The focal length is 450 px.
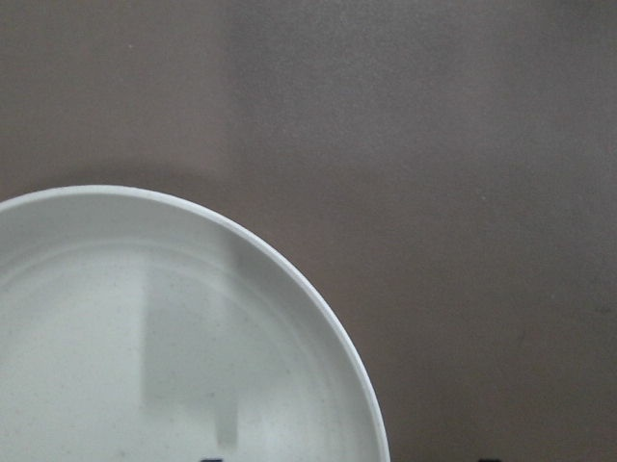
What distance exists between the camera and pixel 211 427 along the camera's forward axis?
170 millimetres

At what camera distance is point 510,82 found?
0.573 feet

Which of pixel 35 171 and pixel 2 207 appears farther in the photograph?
pixel 35 171

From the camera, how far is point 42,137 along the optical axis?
18.5 centimetres

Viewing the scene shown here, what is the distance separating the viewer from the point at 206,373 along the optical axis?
171 millimetres

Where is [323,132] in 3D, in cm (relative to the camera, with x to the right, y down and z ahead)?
(0.5, -3.9, 17.8)

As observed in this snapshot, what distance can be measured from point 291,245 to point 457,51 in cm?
10.1

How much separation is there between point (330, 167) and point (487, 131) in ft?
0.207

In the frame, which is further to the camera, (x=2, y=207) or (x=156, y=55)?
(x=156, y=55)

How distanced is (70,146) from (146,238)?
0.188ft

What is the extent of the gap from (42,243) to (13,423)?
0.239 ft

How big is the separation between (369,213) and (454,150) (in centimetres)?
4.1

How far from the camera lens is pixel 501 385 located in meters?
0.171

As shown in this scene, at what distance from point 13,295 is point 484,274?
179 millimetres

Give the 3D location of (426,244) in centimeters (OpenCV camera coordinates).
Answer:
(4.6, 0.6, 17.4)

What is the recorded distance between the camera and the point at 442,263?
6.84 inches

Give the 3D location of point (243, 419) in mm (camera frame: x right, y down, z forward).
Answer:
(-25, 72, 169)

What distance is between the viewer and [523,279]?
17.2cm

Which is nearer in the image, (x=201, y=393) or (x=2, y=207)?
(x=2, y=207)

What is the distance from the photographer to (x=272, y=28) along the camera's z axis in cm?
18.1

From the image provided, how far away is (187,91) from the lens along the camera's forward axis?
0.598ft
